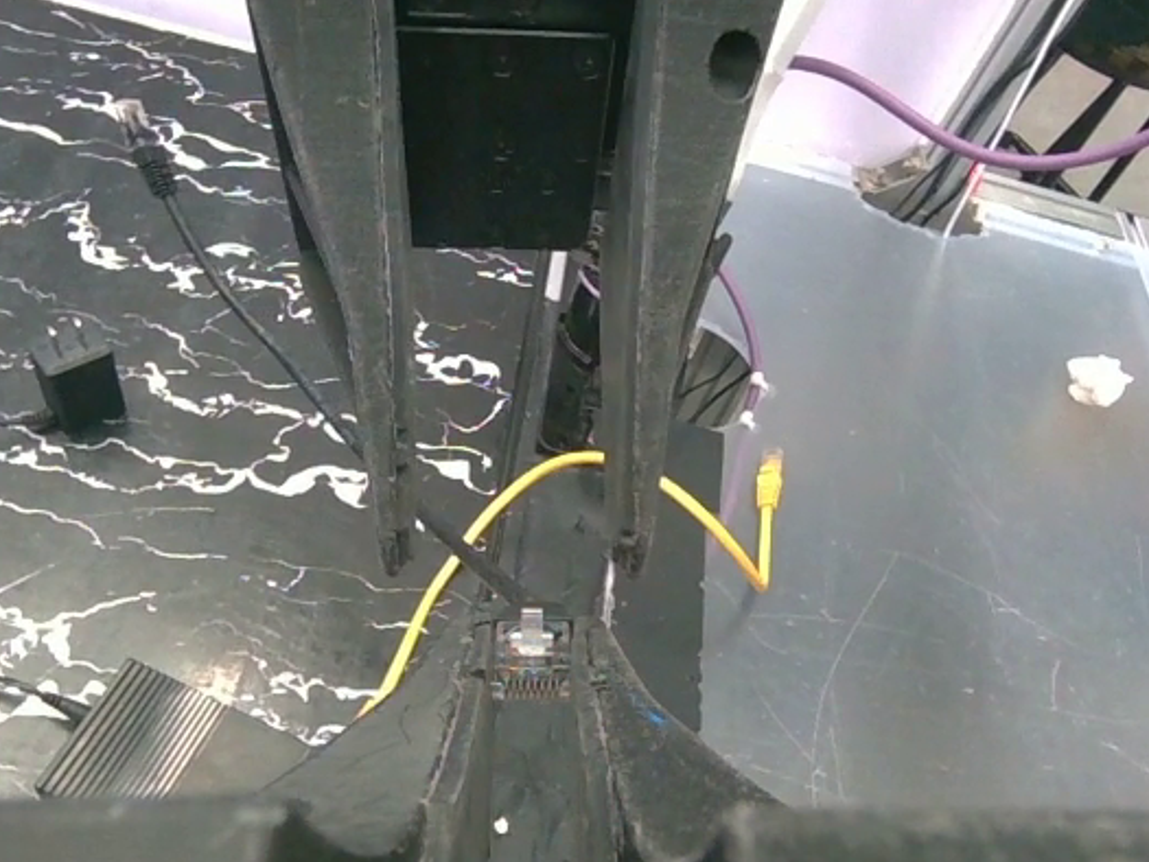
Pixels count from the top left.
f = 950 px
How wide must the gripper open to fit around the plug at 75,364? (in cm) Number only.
3.5
